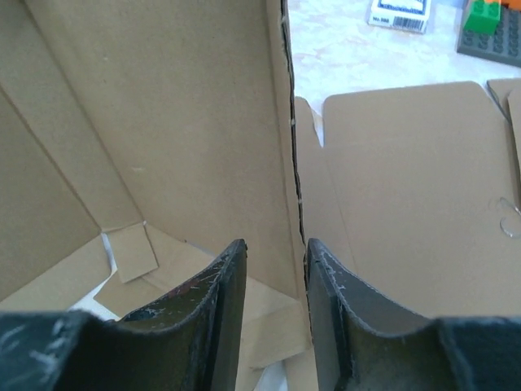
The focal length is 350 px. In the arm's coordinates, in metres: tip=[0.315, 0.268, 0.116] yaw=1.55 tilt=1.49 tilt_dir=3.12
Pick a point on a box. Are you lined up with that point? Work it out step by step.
Box: at (412, 18)
Spot straight below the gripper: (277, 308)
Offset right in the picture ≈ 0.148 m
Offset up in the picture ≈ 0.326 m
Picture right, in the arm's axes = (cos(yaw), sin(yaw)) = (cos(1.55), sin(1.55)) = (0.021, 1.000)
Picture up, in the arm's axes = (-sin(yaw), cos(yaw)) = (-1.000, 0.021)
Move = offset right * picture right + offset up * picture up = 0.148 * (0.021, 1.000) + 0.326 * (-1.000, 0.021) = (-0.323, 0.155) m
Target = tip + move = (0.315, 0.268) + (-0.323, 0.155) = (-0.008, 0.423) m
Length of the move = sqrt((-0.323)^2 + 0.155^2) = 0.358 m
Lined up (within 0.02 m)? 0.358 >= 0.02, so no
